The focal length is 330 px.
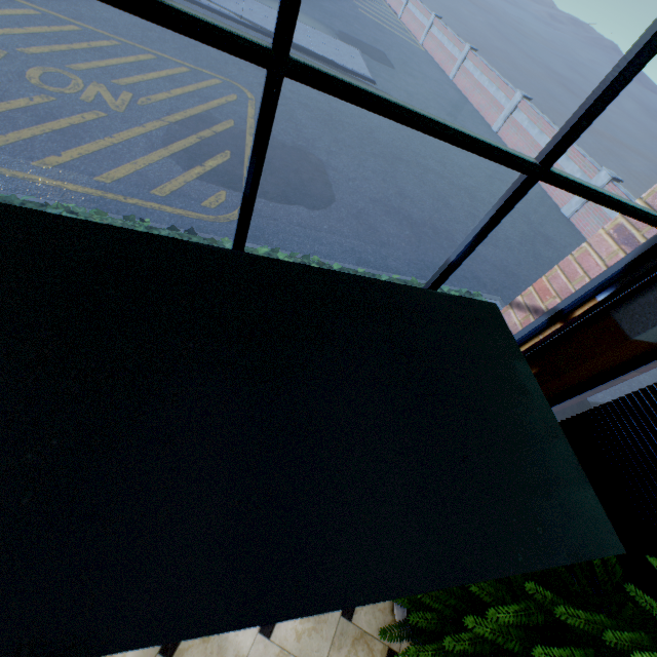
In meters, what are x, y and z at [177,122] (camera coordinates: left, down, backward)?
(2.65, -3.60, -5.75)

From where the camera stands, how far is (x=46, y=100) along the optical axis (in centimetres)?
483

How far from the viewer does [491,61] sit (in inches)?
1414

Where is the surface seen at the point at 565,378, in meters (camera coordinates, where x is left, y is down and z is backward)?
(-1.65, 0.35, -2.30)

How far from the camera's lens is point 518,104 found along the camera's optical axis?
13547 millimetres

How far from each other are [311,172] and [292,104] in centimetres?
297

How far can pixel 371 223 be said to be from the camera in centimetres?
619

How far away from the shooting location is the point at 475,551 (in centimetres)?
77

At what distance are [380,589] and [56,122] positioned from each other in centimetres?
656

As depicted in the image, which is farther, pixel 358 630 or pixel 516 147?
pixel 516 147

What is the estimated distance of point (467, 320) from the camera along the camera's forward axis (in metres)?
1.30

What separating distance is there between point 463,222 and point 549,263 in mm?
2557

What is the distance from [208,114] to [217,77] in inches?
73.9

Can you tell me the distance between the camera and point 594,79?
219ft

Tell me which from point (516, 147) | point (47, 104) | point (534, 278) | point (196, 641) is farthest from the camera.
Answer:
point (516, 147)

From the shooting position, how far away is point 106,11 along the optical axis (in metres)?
7.23

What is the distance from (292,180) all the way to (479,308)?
18.1 feet

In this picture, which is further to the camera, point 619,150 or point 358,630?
point 619,150

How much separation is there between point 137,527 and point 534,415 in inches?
46.3

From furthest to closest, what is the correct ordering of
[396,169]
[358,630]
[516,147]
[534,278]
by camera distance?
[516,147] > [396,169] > [534,278] > [358,630]

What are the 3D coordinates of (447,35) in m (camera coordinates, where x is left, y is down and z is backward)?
(-6.81, -16.83, -18.86)

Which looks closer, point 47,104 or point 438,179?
point 47,104

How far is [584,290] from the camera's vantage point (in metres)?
2.13
